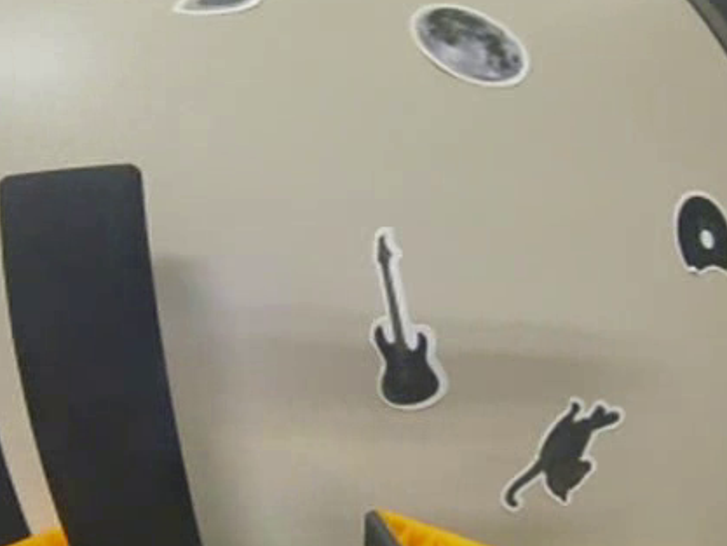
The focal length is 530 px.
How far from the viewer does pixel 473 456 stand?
174 mm

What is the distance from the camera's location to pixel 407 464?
167mm

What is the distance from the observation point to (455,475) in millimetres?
172

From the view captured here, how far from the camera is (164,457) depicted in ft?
0.358

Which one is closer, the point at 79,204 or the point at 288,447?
the point at 79,204

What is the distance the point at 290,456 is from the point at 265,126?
0.121 meters

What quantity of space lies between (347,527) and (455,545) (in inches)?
2.08

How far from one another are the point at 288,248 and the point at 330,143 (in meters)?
0.042

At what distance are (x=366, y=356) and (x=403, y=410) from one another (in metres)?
0.024

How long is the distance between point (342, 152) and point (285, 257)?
0.044 metres

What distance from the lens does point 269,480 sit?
0.157 metres

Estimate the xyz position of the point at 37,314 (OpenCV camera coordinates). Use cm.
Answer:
(-7.1, 0.9, 10.1)

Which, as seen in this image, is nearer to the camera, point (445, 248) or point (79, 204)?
point (79, 204)

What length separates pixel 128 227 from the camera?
110 millimetres

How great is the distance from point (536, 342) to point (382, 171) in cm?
8.6

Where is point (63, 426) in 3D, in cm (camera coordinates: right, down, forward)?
(-6.7, 3.9, 10.1)

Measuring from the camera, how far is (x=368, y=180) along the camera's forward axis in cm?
17.1

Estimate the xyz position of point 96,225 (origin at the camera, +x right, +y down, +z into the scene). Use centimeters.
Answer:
(-5.9, -1.3, 10.7)

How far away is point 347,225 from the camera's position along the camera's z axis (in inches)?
6.60

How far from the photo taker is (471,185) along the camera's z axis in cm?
18.0
